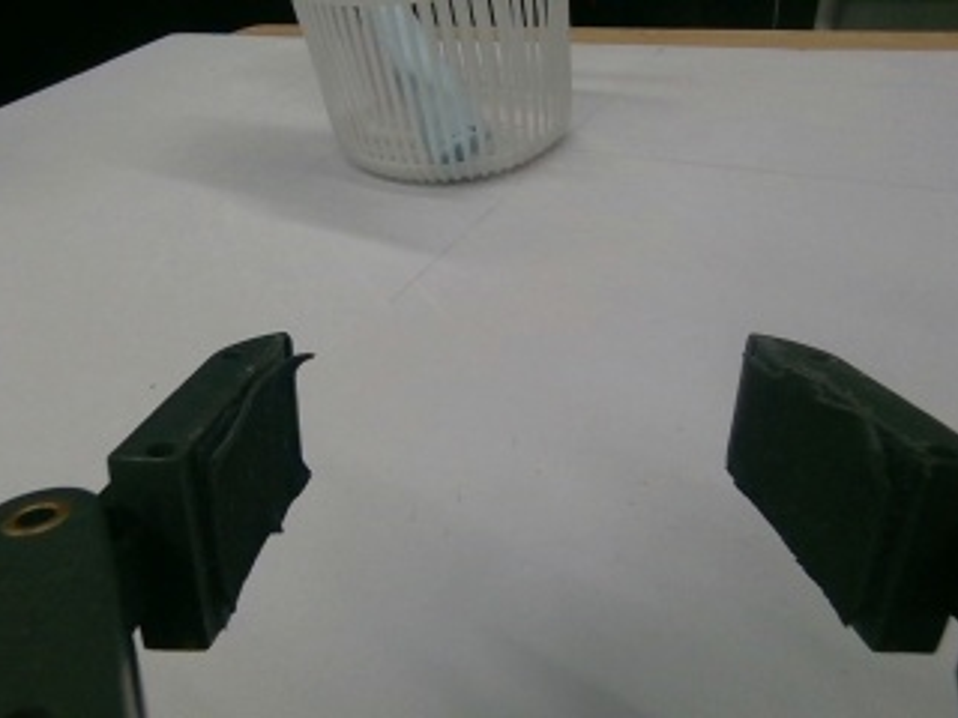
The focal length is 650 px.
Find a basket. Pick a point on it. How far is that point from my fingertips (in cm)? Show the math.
Where the fingertips would meet: at (514, 396), depth ≈ 11.2 cm
Basket: at (444, 70), depth ≈ 27.3 cm
Forward = object depth - fingertip depth = 27.3 - 11.2 = 16.1 cm
Right of the fingertips ≈ -1.6 cm
Down from the fingertips ≈ -12.8 cm
Straight-line distance = sqrt(forward^2 + right^2 + down^2) = sqrt(16.1^2 + (-1.6)^2 + (-12.8)^2) = 20.6 cm
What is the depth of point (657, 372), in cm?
19.5
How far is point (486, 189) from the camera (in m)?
0.298
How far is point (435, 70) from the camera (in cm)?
27.2
